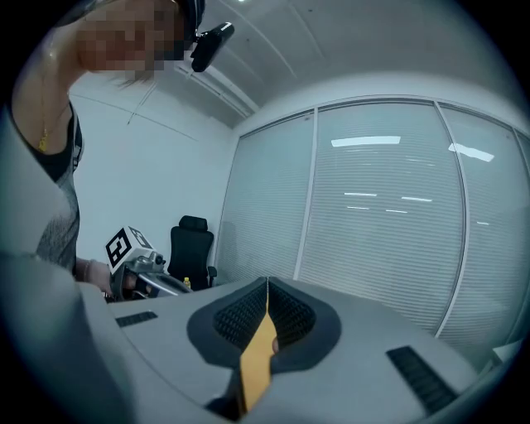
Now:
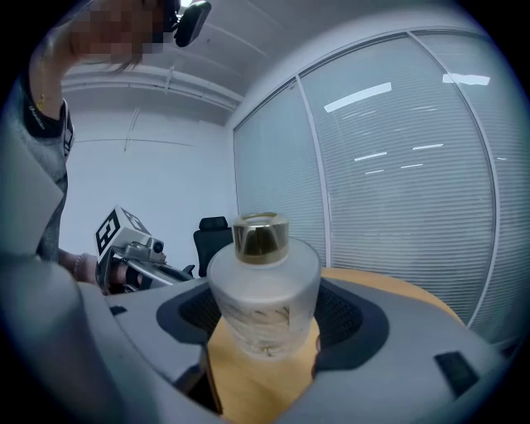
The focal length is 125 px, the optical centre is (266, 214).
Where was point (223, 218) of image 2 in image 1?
[204, 220]
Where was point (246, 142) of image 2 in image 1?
[247, 155]
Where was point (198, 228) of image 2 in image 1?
[177, 225]
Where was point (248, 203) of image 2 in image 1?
[233, 210]
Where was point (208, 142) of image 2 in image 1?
[211, 140]
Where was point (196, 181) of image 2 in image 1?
[188, 177]
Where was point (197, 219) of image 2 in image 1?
[179, 215]
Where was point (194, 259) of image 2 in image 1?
[166, 253]
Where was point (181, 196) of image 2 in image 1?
[169, 188]
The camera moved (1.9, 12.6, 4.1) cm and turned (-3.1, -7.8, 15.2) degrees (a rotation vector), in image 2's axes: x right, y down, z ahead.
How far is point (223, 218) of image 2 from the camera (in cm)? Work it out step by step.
In image 1: (204, 220)
Lens distortion: small
With the camera's turn undone = (204, 220) rotated by (3.1, 7.8, -15.2) degrees = (227, 226)
Disparity in y = 226 − 218 = 8 px, too small to triangulate
Depth ≈ 155.9 cm
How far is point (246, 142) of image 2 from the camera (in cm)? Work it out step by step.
In image 1: (247, 155)
Lens distortion: too large to triangulate
Depth ≈ 139.5 cm
